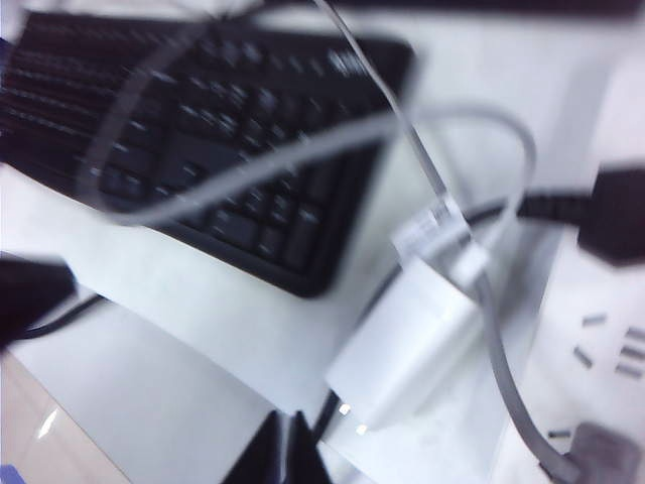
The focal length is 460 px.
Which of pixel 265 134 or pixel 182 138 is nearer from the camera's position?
pixel 265 134

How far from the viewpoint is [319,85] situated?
0.26 m

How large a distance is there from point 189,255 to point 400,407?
0.19 metres

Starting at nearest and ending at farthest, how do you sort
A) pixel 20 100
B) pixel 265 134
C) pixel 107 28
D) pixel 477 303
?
pixel 477 303
pixel 265 134
pixel 107 28
pixel 20 100

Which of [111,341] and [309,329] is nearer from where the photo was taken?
[309,329]

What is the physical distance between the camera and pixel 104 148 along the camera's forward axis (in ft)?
1.18

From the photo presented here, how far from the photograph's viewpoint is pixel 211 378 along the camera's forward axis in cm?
34.8

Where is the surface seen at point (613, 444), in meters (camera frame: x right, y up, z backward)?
(0.096, -0.069, -0.154)

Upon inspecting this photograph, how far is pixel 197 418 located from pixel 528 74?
0.32 metres

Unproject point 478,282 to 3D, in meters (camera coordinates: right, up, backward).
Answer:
(0.061, -0.017, -0.187)

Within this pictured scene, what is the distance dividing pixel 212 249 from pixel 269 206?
0.05m

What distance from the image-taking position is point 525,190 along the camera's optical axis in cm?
21.7

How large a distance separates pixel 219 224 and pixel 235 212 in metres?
0.01

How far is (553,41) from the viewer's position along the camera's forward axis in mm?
224

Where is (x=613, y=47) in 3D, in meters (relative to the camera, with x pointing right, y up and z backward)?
(0.130, 0.088, -0.210)

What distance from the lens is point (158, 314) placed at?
32.3 cm

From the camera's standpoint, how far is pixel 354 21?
0.29m

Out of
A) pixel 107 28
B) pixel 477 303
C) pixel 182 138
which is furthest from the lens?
pixel 107 28

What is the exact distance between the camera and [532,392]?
17.4 centimetres

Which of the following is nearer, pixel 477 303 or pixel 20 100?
pixel 477 303

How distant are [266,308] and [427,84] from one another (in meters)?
0.16

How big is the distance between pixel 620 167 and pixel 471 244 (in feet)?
0.20

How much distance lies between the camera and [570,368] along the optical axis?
16.9 cm
